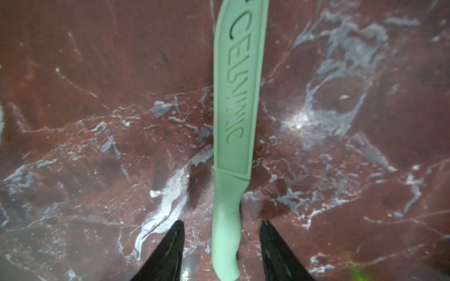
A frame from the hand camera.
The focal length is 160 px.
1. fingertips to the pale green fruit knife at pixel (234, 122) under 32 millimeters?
No.
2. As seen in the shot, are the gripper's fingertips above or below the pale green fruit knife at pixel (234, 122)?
Below.
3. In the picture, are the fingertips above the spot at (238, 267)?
Yes.
